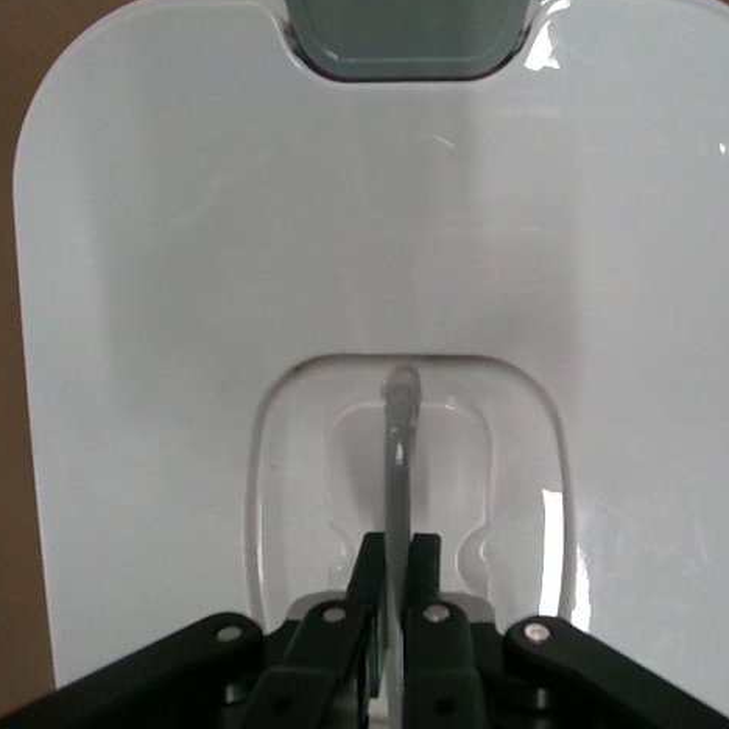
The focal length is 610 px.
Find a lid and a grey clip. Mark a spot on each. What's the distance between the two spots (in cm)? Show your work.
Lid: at (169, 293), depth ~ 16.3 cm
Grey clip: at (402, 28), depth ~ 14.8 cm
Offset across the image ~ 9.0 cm
Depth offset = 16.3 - 14.8 = 1.5 cm
Total distance = sqrt(offset across the image**2 + depth offset**2) = sqrt(9.0**2 + 1.5**2) = 9.1 cm
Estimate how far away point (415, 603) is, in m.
0.126
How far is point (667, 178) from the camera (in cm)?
15.3
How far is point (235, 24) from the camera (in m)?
0.151
